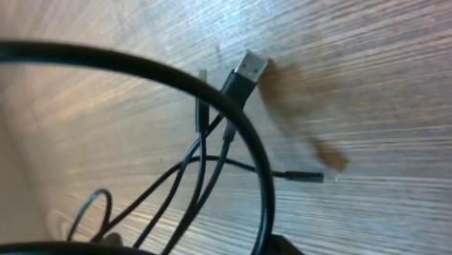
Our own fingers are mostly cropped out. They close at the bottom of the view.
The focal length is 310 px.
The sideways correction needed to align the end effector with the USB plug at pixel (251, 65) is 3.2 centimetres right.
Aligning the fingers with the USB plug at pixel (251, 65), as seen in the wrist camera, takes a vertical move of 3.3 centimetres up.
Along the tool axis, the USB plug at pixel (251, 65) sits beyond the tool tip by 11.3 centimetres.
